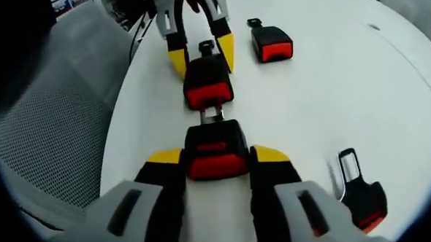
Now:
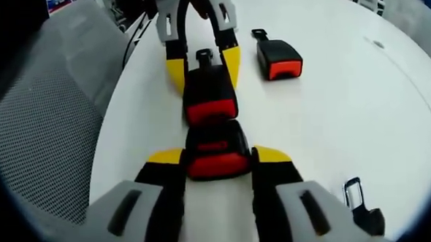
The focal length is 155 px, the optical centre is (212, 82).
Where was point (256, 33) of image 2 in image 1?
[251, 22]
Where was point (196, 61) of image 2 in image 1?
[199, 52]
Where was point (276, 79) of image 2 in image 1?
[270, 61]
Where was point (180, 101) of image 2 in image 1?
[181, 86]
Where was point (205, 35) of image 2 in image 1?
[205, 27]
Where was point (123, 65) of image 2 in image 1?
[128, 62]
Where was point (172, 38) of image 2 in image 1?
[172, 32]
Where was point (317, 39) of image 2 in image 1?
[311, 24]
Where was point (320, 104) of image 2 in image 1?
[312, 82]
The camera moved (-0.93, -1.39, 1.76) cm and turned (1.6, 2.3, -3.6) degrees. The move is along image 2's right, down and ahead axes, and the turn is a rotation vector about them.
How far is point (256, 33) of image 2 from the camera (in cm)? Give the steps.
Same point in image 1: (251, 22)
Lens distortion: too large to triangulate
Depth by eye ≈ 28.1 cm
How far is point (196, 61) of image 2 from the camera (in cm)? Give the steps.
Same point in image 1: (199, 52)
Lens distortion: small
Corrected for the turn = (199, 52) rotated by (-1.6, -2.3, 3.6) degrees = (195, 55)
Disparity in y = 55 - 61 = -6 px, too small to triangulate
Depth by eye ≈ 24.2 cm
